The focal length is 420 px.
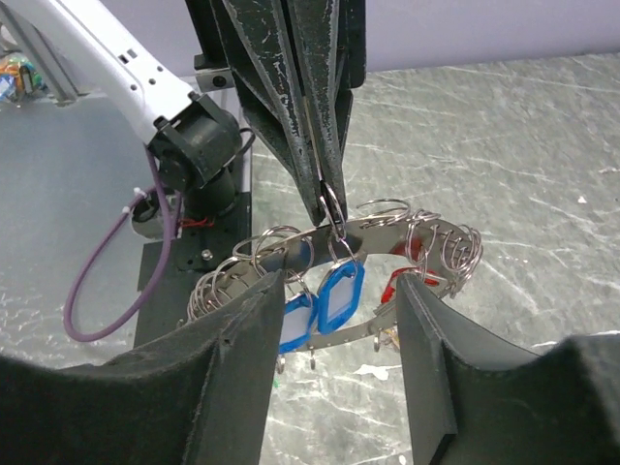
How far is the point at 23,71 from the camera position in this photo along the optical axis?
718 millimetres

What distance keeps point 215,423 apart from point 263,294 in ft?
0.152

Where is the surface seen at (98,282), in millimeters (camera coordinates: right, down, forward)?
(-240, 57, 509)

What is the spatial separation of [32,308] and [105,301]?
79 mm

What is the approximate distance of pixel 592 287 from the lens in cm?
44.6

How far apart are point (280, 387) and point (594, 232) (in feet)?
1.376

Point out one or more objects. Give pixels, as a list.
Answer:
- red tag (388,289)
- keyring (394,221)

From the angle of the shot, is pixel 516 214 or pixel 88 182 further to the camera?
pixel 88 182

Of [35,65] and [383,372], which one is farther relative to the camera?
[35,65]

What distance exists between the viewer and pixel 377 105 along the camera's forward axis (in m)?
0.662

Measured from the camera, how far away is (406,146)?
1.973ft

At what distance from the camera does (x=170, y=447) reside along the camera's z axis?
0.210 feet

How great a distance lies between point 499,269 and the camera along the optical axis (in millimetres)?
471

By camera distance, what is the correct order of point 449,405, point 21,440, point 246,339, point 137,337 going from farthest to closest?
point 137,337 → point 246,339 → point 449,405 → point 21,440

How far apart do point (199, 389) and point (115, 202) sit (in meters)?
0.561

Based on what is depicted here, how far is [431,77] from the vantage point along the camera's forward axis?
27.31 inches

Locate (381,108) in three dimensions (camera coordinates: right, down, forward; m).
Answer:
(0.114, -0.198, 0.657)

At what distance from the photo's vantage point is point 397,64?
0.735 meters
